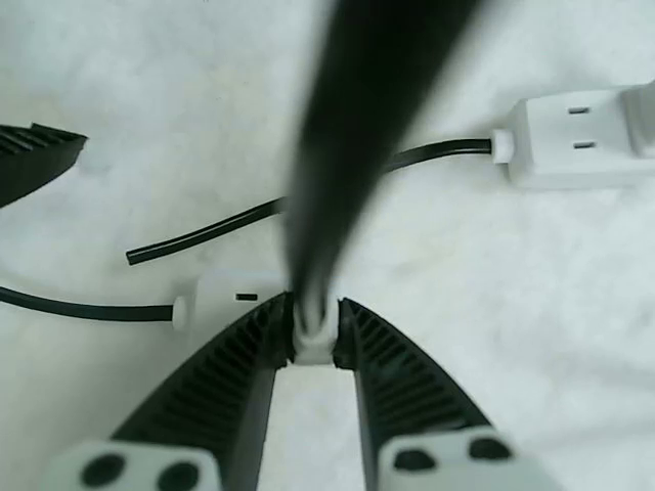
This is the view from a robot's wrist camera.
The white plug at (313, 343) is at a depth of 12.5cm.
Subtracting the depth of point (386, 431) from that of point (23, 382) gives 8.3cm.
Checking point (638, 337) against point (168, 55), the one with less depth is point (638, 337).
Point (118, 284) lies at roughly 17.0cm from the camera.
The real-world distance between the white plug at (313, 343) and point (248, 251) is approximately 5.6cm.
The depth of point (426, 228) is 16.6cm.
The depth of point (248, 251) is 16.9cm.
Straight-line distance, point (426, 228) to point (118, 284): 11.3cm.
